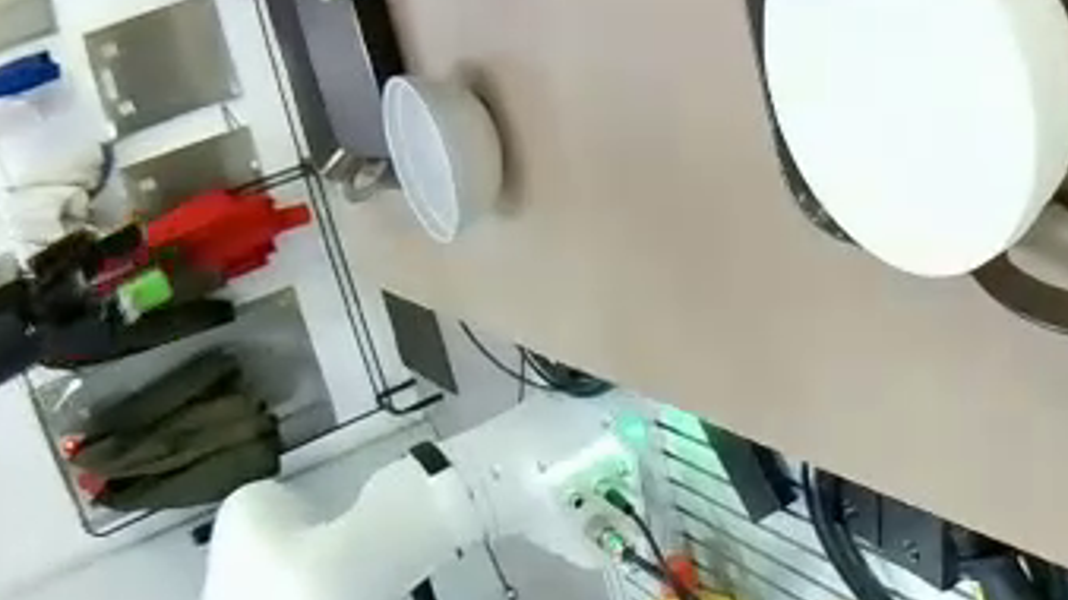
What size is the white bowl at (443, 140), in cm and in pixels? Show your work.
True span ≈ 9.6 cm
Edge pixels: (422, 80), (470, 224)
Span in pixels = sqrt((470 - 422)^2 + (224 - 80)^2) = 152 px
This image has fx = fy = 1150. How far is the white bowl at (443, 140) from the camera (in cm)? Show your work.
Depth = focal length * true span / span in pixels = 1150 * 9.6 / 152 = 72.6 cm
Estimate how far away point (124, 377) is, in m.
3.848
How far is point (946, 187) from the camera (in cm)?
31.3
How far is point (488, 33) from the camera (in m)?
0.668
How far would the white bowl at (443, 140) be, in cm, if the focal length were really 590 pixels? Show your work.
Depth = focal length * true span / span in pixels = 590 * 9.6 / 152 = 37.3 cm
